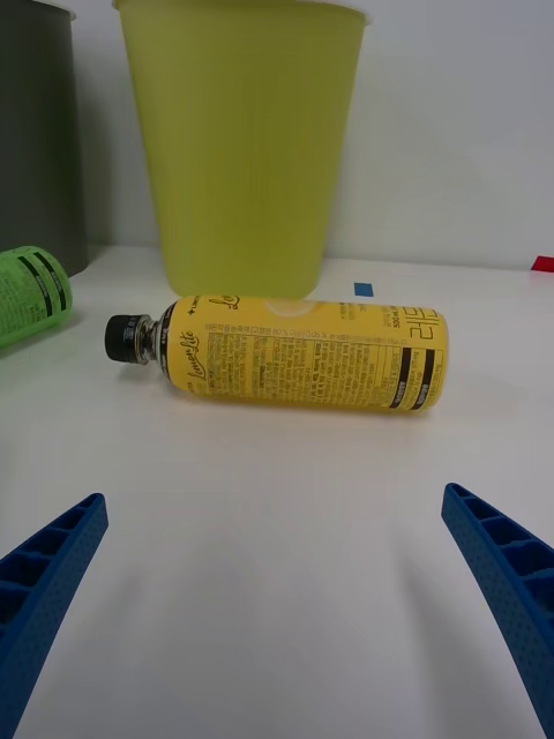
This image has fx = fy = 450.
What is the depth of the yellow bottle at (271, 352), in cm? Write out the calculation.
True span: about 20.4 cm
Opposite edges: (106, 343), (447, 362)
Apparent span = sqrt((447 - 106)^2 + (362 - 343)^2) = 342 px
Depth = focal length * true span / apparent span = 450 * 20.4 / 342 = 26.8 cm
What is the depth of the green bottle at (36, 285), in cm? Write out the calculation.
True span: about 6.6 cm
Opposite edges: (36, 247), (36, 334)
Apparent span = 334 - 247 = 87 px
Depth = focal length * true span / apparent span = 450 * 6.6 / 87 = 34.1 cm
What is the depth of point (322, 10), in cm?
29.7
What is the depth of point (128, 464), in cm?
24.2
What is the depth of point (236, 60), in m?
0.31
